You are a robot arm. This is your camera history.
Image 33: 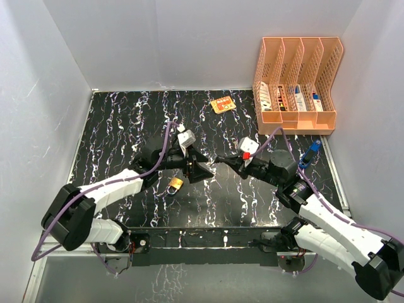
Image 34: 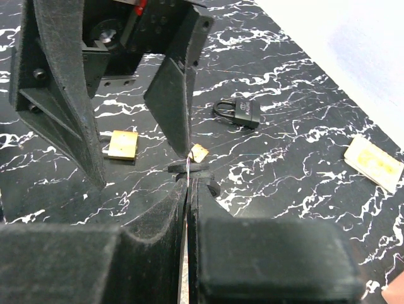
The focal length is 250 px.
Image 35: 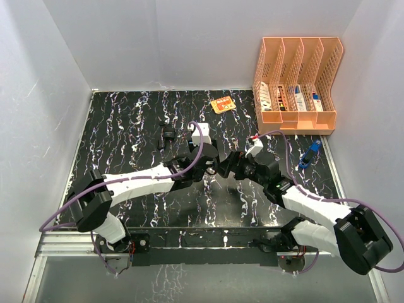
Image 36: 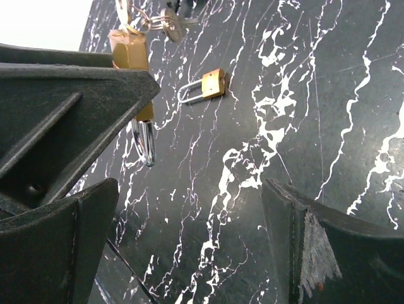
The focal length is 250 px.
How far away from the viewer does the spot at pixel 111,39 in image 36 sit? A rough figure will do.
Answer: Approximately 12 centimetres.
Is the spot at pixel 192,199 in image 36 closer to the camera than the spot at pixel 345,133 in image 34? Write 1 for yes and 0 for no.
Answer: 1
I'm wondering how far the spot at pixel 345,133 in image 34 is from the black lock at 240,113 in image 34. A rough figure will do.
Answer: Approximately 24 centimetres.
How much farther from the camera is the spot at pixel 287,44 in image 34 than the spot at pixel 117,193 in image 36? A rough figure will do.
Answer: 51 centimetres.
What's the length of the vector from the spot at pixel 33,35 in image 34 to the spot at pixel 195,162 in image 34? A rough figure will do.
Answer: Approximately 29 centimetres.
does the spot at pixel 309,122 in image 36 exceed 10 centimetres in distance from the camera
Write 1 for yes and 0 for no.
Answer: 1
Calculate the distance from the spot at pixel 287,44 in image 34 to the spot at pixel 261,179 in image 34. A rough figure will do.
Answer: Approximately 43 centimetres.
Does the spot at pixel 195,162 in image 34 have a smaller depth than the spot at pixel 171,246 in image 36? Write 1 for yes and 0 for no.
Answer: 0
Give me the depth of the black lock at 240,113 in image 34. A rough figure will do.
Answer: Approximately 46 centimetres.
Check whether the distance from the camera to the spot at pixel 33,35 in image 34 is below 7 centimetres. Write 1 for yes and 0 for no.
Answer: 0
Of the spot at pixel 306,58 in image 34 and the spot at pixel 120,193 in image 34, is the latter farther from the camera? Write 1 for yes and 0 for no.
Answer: 0
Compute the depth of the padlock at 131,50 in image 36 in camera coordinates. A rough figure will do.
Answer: Approximately 11 centimetres.
